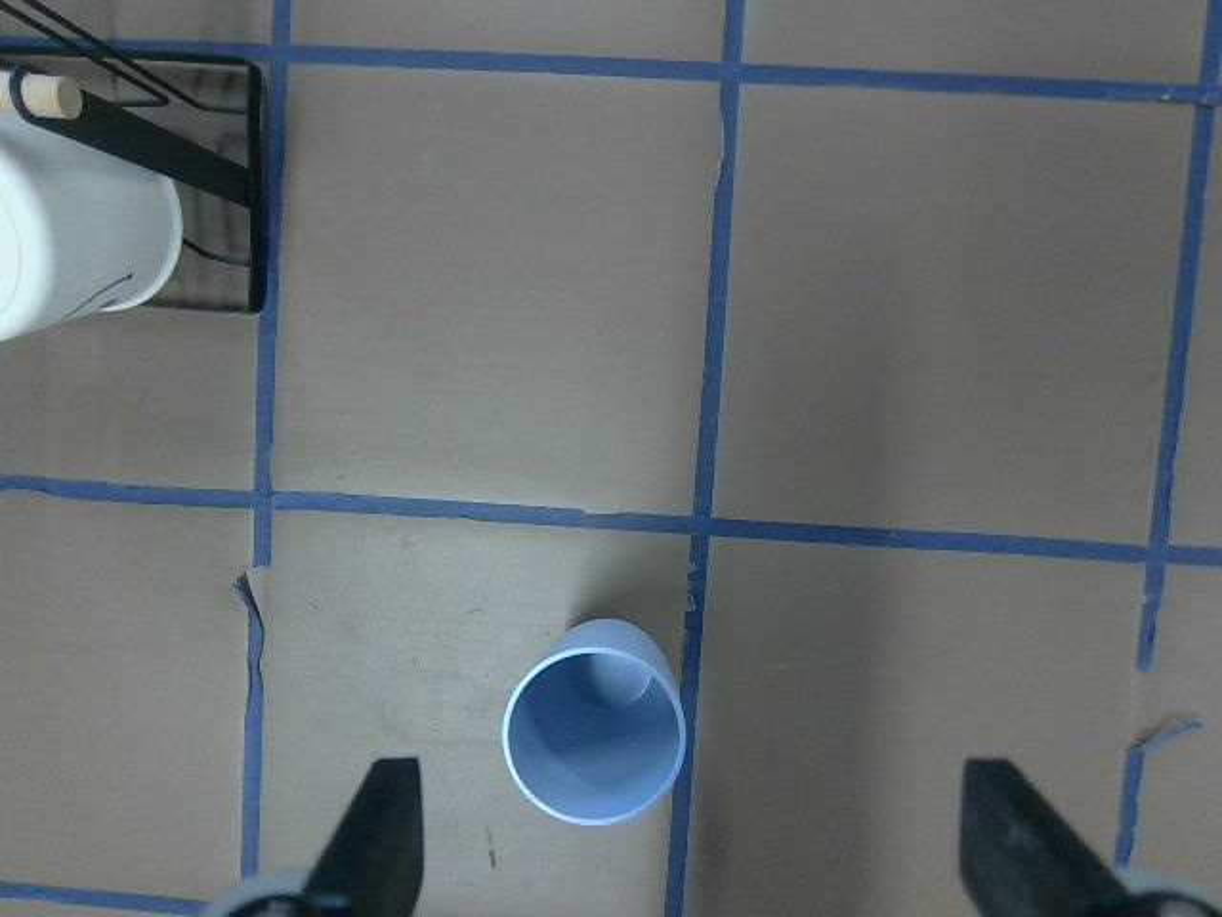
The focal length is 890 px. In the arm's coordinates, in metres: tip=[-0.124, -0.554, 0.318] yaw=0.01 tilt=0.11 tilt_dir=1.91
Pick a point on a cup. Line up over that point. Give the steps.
Cup: pixel (596, 726)
Spot straight below the gripper: (665, 561)
Offset right in the image ≈ -0.039 m
Offset up in the image ≈ -0.086 m
Image right, in the arm's axes = (cos(yaw), sin(yaw)) = (cos(0.01), sin(0.01)) = (1.000, 0.010)
Image up, in the arm's axes = (-sin(yaw), cos(yaw)) = (-0.010, 1.000)
Move = offset right · image right + offset up · image up = -0.039 · (1.000, 0.010) + (-0.086) · (-0.010, 1.000) = (-0.038, -0.086) m
New position = tip + move = (-0.124, -0.554) + (-0.038, -0.086) = (-0.162, -0.640) m
Length of the move = √((-0.038)² + (-0.086)²) = 0.094 m
Lined up already (within 0.02 m)? 0.094 ≥ 0.02, so no
